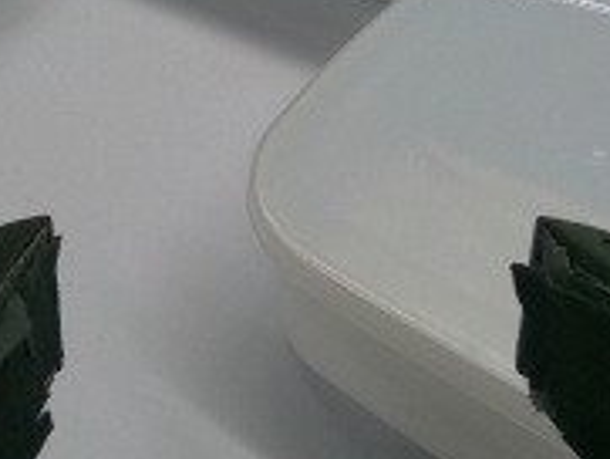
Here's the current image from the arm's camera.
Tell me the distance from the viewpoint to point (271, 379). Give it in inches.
about 8.0 in

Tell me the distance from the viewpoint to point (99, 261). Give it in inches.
about 9.0 in

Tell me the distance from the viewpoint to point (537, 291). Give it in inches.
about 4.1 in

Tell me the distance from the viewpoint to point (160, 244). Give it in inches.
about 9.1 in

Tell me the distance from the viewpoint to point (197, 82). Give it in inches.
about 10.8 in

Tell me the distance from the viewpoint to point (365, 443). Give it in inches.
about 7.6 in

